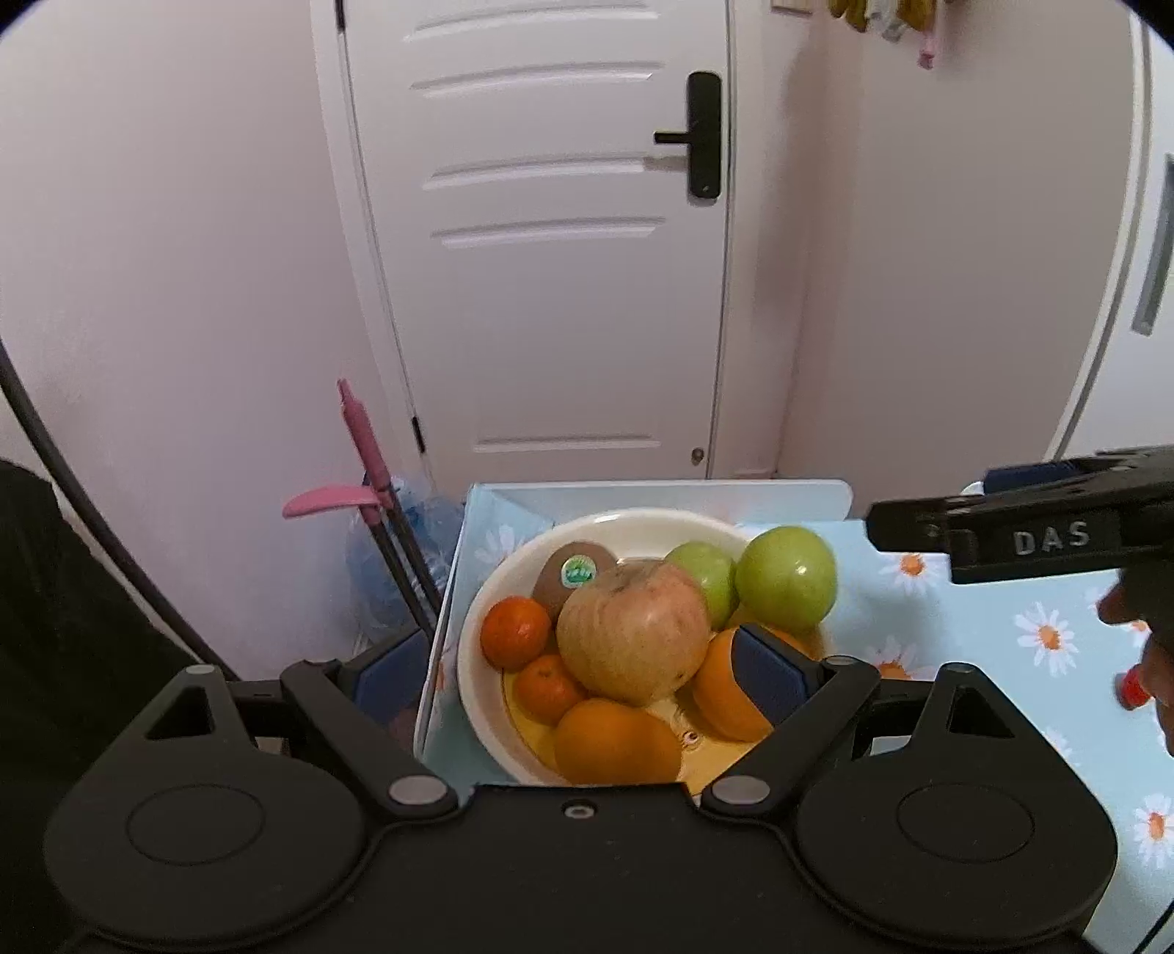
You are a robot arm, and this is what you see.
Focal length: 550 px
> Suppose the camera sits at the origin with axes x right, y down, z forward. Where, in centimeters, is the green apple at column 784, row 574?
(10.2, 3.3, 26.0)
